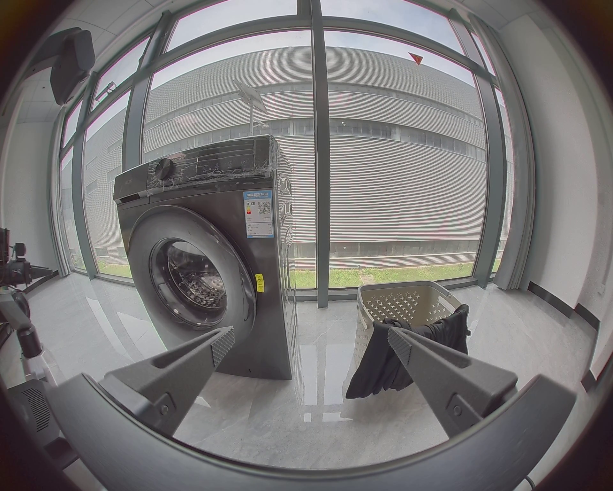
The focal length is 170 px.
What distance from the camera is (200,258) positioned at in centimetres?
46.9

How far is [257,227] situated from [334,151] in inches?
31.52

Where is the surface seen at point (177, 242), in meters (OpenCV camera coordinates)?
(-0.378, -0.009, 0.411)

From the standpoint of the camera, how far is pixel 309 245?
105.8 centimetres

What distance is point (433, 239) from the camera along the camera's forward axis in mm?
1063

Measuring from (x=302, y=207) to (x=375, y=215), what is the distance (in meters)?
0.470

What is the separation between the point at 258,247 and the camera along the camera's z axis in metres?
0.388

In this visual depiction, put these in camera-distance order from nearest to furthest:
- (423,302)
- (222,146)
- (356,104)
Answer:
(222,146)
(423,302)
(356,104)

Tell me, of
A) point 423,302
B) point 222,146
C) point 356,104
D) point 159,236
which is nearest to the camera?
point 222,146

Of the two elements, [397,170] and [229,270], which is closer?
[229,270]

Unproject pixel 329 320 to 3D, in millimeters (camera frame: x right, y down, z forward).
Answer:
(131, 443, 925)

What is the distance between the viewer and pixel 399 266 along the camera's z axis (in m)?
1.127

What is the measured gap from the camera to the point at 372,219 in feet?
3.369

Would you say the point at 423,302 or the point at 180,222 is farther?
the point at 423,302

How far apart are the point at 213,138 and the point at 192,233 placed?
0.917 m

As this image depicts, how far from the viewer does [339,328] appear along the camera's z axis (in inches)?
33.56

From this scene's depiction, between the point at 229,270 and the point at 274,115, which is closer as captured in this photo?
the point at 229,270

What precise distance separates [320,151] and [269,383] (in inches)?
42.85

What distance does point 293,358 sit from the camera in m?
0.582

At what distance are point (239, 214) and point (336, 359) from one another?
2.368 feet

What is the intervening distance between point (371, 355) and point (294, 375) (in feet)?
1.194

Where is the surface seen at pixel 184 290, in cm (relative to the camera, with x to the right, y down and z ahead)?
(-46.5, 17.3, 52.8)

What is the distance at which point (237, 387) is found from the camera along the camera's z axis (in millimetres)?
506
